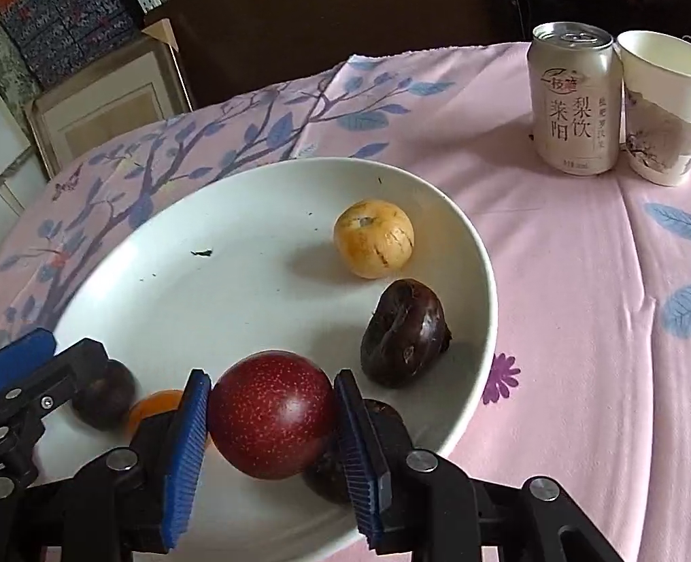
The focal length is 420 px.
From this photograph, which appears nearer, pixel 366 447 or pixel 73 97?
pixel 366 447

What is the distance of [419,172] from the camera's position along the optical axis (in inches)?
11.23

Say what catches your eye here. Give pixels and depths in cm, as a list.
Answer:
- red fruit [272,414]: 10.4 cm
- yellow fruit [373,238]: 20.3 cm

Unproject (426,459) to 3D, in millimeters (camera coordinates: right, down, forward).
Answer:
(18, 36, 80)

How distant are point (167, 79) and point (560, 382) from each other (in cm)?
112.8

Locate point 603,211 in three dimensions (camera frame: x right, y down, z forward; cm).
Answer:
(15.9, -4.0, 21.8)

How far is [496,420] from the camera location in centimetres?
16.4

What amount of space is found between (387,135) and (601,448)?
272 millimetres

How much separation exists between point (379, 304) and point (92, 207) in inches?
14.88

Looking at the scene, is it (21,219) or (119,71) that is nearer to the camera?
(21,219)

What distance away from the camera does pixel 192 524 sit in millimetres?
150

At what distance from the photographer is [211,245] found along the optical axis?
0.28 meters

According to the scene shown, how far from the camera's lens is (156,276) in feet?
0.90

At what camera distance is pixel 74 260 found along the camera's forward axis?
1.121ft

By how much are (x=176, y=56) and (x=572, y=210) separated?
1054mm

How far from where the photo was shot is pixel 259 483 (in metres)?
0.16

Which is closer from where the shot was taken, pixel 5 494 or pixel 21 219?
pixel 5 494

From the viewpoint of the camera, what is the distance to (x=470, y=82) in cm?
34.9
